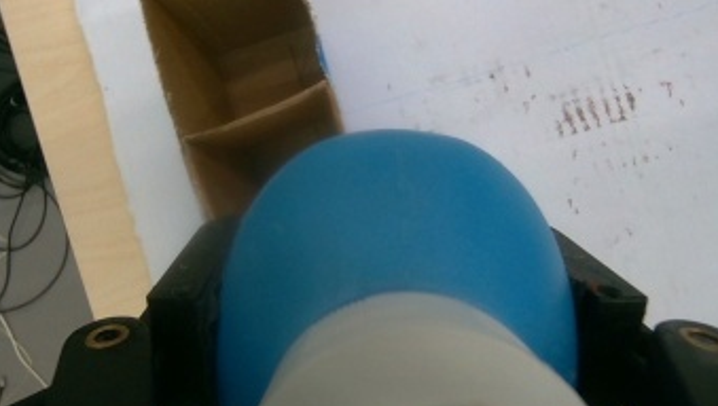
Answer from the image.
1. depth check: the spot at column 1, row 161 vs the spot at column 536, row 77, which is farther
the spot at column 1, row 161
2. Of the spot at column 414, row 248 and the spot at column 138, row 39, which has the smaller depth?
the spot at column 414, row 248
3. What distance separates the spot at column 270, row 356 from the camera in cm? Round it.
around 7 cm
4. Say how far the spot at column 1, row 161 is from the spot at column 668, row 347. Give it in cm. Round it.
around 139 cm
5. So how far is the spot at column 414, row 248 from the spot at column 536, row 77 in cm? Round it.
around 40 cm
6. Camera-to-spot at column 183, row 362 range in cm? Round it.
around 7 cm
